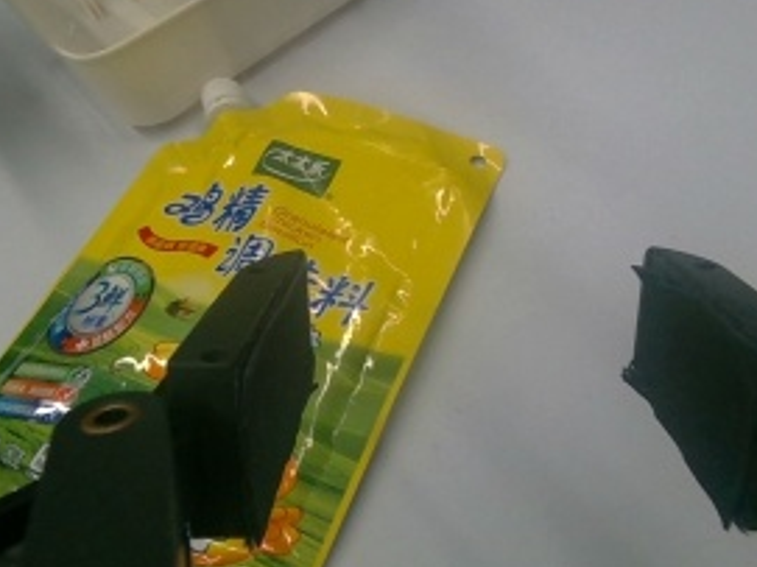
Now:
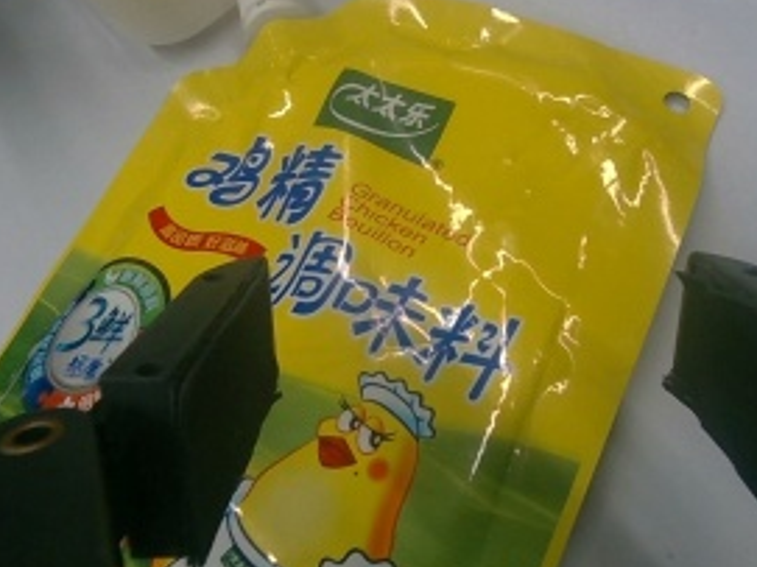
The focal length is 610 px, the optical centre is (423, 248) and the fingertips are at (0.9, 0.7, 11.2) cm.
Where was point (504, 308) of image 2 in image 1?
[365, 276]
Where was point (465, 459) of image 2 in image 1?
[336, 356]
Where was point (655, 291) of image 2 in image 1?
[452, 266]
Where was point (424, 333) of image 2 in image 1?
[316, 291]
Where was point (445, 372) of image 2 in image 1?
[328, 312]
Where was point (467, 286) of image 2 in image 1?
[345, 265]
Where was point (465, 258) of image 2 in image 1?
[344, 249]
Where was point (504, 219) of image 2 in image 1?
[368, 227]
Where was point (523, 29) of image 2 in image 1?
[388, 118]
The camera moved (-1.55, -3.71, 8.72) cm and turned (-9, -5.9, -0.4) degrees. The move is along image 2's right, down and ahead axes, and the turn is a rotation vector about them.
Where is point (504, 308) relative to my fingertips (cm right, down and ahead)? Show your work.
Match in image 1: (365, 276)
Lens distortion: small
With the camera's turn undone = (365, 276) rotated by (9, 5.9, 0.4) degrees = (428, 180)
Disparity in y = 180 - 308 = -128 px
Pixels from centre = 180 - 248 = -68 px
Depth = (focal length * move down - pixels from centre * move ahead) / disparity = (610 * (-3.71) - (-68) * 8.72) / (-128) = (-2263.1 - (-592.96)) / (-128) = -1670.14 / (-128) = 13.0 cm
Right of the camera = (x - centre x) * depth / focal length = (504 - 423) * 13.0 / 610 = 1.7 cm
Down from the camera = (y - centre y) * depth / focal length = (308 - 248) * 13.0 / 610 = 1.3 cm
Offset = (right, down, depth) - fingertips = (1.7, 1.3, 13.0) - (0.9, 0.7, 11.2) = (0.8, 0.6, 1.8) cm
If I closed now, would that point be between the fingertips? maybe
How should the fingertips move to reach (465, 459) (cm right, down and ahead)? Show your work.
Match in image 1: (336, 356)
Lens distortion: small
With the camera's turn undone = (336, 356) rotated by (9, 5.9, 0.4) degrees = (400, 258)
Disparity in y = 258 - 459 = -201 px
Pixels from centre = 258 - 248 = 10 px
Depth = (focal length * move down - pixels from centre * move ahead) / disparity = (610 * (-3.71) - 10 * 8.72) / (-201) = (-2263.1 - 87.2) / (-201) = -2350.3 / (-201) = 11.7 cm
Right of the camera = (x - centre x) * depth / focal length = (465 - 423) * 11.7 / 610 = 0.8 cm
Down from the camera = (y - centre y) * depth / focal length = (459 - 248) * 11.7 / 610 = 4.0 cm
Offset = (right, down, depth) - fingertips = (0.8, 4.0, 11.7) - (0.9, 0.7, 11.2) = (-0.1, 3.3, 0.5) cm
If I closed now, would that point be between the fingertips? no
